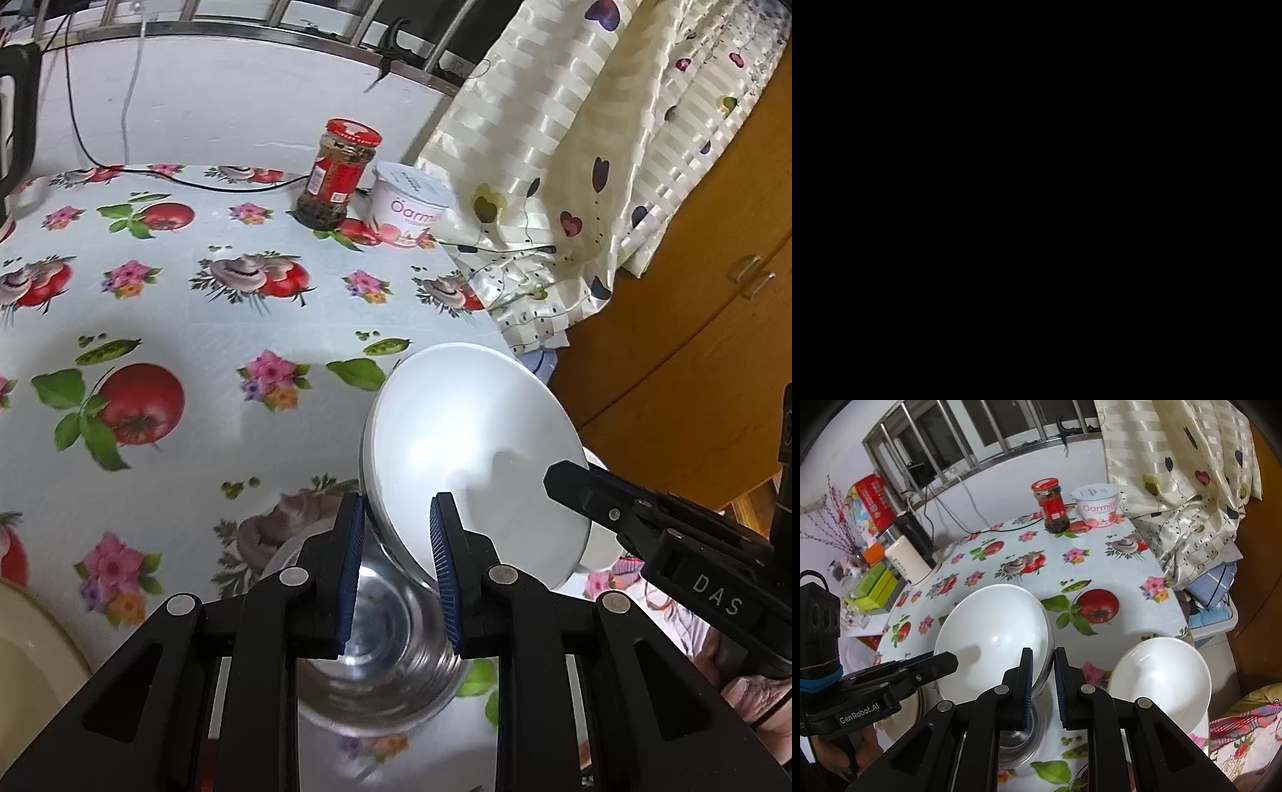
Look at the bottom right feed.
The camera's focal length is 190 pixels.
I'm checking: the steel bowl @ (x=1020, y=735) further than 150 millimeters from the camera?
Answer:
Yes.
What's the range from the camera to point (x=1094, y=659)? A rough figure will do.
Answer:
230 millimeters.
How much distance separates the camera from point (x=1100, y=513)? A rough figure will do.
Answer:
372 millimeters.
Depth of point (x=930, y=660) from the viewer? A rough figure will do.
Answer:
125 millimeters.
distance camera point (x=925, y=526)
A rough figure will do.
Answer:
682 millimeters.
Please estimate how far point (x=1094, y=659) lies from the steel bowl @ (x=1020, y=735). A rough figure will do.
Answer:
142 millimeters.
